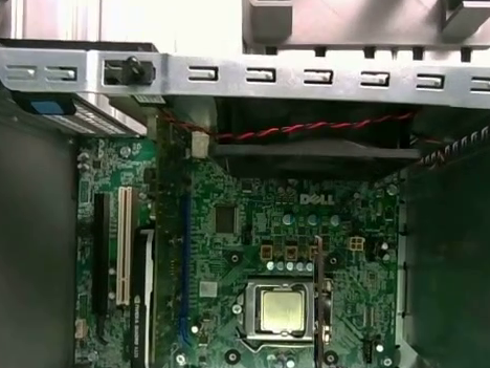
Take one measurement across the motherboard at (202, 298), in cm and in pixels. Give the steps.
Physical size ≈ 24.3 cm
Edge pixels: (76, 293), (395, 308)
Size in the image = √((395 - 76)² + (308 - 293)²) = 319 px
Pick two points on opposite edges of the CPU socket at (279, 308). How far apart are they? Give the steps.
Physical size ≈ 4.8 cm
Edge pixels: (279, 278), (279, 341)
Size in the image = 341 - 278 = 63 px
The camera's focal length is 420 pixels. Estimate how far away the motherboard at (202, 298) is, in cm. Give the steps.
Distance = focal length · physical size / size in the image = 420 · 24.3 / 319 = 32.0 cm
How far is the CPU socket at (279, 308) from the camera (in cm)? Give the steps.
Distance = focal length · physical size / size in the image = 420 · 4.8 / 63 = 32.0 cm
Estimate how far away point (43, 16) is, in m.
0.322
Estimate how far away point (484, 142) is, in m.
0.202
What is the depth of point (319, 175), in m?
0.277
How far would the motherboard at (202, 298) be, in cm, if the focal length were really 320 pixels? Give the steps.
Distance = focal length · physical size / size in the image = 320 · 24.3 / 319 = 24.4 cm
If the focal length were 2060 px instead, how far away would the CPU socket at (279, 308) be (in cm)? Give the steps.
Distance = focal length · physical size / size in the image = 2060 · 4.8 / 63 = 157.0 cm
